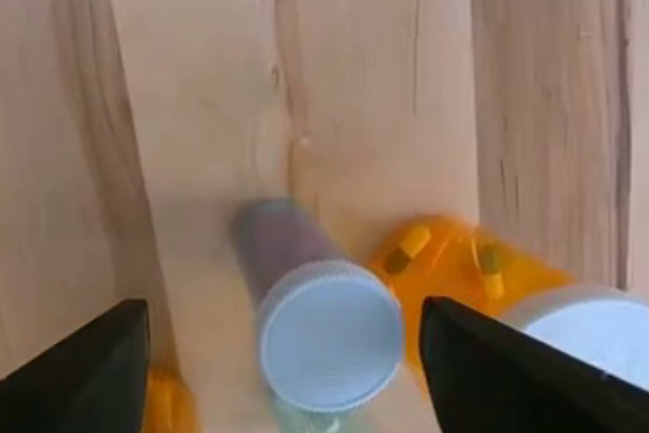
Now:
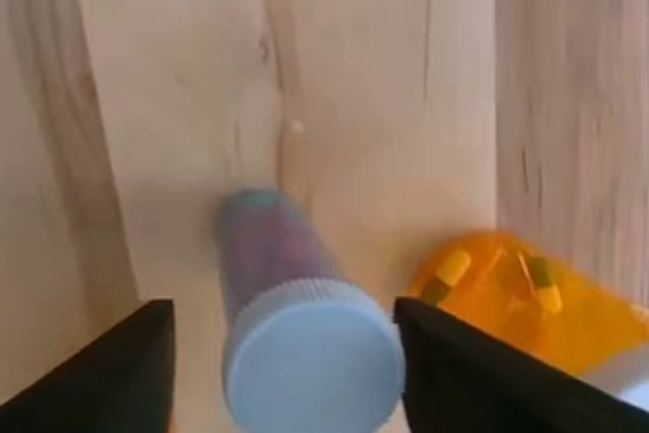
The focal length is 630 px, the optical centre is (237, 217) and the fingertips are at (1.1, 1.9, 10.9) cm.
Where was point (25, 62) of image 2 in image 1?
[71, 87]
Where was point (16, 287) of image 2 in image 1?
[57, 285]
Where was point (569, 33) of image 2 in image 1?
[536, 61]
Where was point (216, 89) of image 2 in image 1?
[235, 110]
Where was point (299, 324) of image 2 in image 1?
[315, 297]
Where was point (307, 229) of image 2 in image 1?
[316, 230]
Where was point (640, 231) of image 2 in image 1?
[605, 233]
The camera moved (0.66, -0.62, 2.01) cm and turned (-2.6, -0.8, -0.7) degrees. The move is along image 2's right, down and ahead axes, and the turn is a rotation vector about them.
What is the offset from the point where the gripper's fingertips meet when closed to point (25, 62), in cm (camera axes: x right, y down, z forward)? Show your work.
Same point in image 1: (71, 87)
Lens distortion: small
Corrected for the turn = (71, 87) rotated by (2.6, 0.8, 0.7) degrees = (80, 55)
Shift in x = 80 − 25 = 55 px
Pixels from centre = 80 − 237 = -157 px
Depth = (focal length × move right − pixels from centre × move ahead) / shift = (630 × 0.66 − (-157) × 2.01) / 55 = (415.8 − (-315.57)) / 55 = 731.37 / 55 = 13.3 cm
Right of the camera = (x − centre x) × depth / focal length = (25 − 237) × 13.3 / 630 = -4.5 cm
Down from the camera = (y − centre y) × depth / focal length = (62 − 217) × 13.3 / 630 = -3.3 cm
From the fingertips = (right, down, depth) − fingertips = (-4.5, -3.3, 13.3) − (1.1, 1.9, 10.9) = (-5.6, -5.2, 2.4) cm
Between the fingers? no
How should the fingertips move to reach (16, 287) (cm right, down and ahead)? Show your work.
Same point in image 1: (57, 285)
Lens distortion: small
Corrected for the turn = (57, 285) rotated by (2.6, 0.8, 0.7) degrees = (67, 254)
Shift in x = 67 − 16 = 51 px
Pixels from centre = 67 − 237 = -170 px
Depth = (focal length × move right − pixels from centre × move ahead) / shift = (630 × 0.66 − (-170) × 2.01) / 51 = (415.8 − (-341.7)) / 51 = 757.5 / 51 = 14.9 cm
Right of the camera = (x − centre x) × depth / focal length = (16 − 237) × 14.9 / 630 = -5.2 cm
Down from the camera = (y − centre y) × depth / focal length = (287 − 217) × 14.9 / 630 = 1.7 cm
From the fingertips = (right, down, depth) − fingertips = (-5.2, 1.7, 14.9) − (1.1, 1.9, 10.9) = (-6.3, -0.2, 4.0) cm
Between the fingers? no
